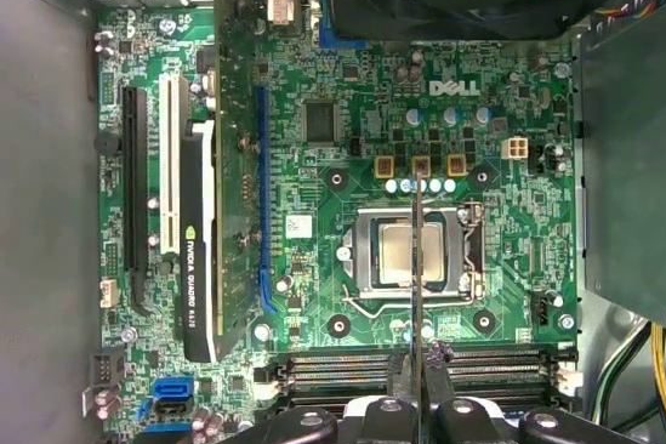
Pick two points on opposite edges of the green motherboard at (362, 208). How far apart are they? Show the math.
Actual size ≈ 24.2 cm
Edges: (101, 211), (573, 206)
Size in the image = sqrt((573 - 101)^2 + (211 - 206)^2) = 472 px
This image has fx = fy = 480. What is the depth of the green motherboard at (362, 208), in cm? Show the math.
Depth = focal length * actual size / size in the image = 480 * 24.2 / 472 = 24.6 cm
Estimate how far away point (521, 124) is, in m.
0.25
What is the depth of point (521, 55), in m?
0.25
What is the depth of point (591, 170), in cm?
25.4
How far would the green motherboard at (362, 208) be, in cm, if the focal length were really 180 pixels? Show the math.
Depth = focal length * actual size / size in the image = 180 * 24.2 / 472 = 9.2 cm
